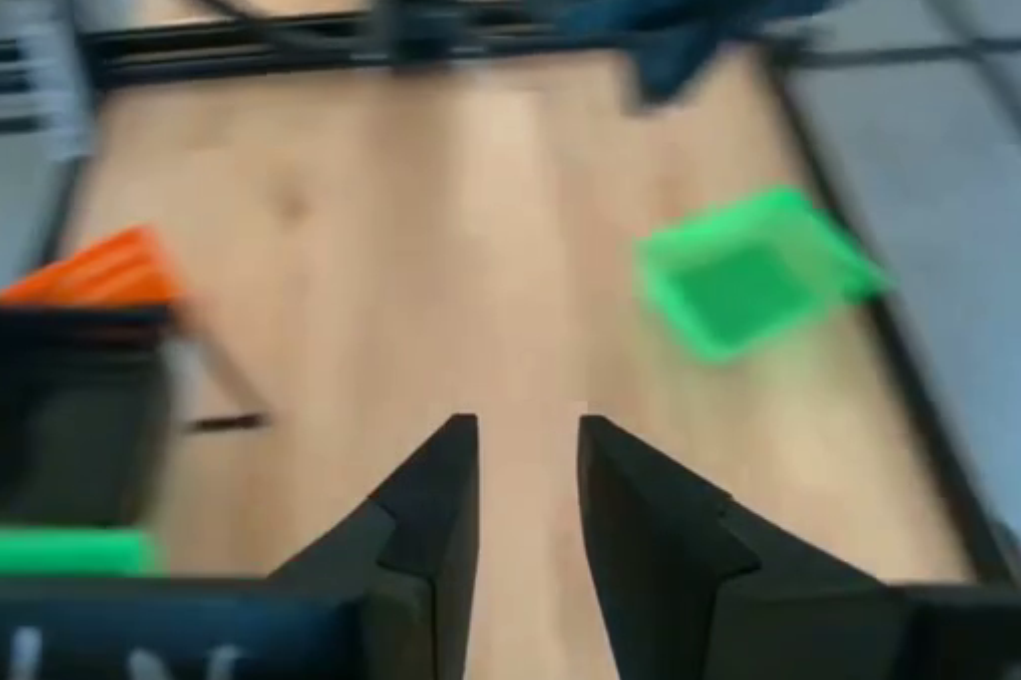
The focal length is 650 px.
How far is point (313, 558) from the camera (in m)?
0.062
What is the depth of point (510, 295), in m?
0.576
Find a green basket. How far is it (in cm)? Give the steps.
Position in the image: (747, 271)
Endpoints: (660, 310), (839, 230)
Apparent size = √((839 - 660)² + (310 - 230)²) = 196 px
True size ≈ 16.1 cm
Depth = focal length × true size / apparent size = 650 × 16.1 / 196 = 53.4 cm
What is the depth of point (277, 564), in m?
0.472
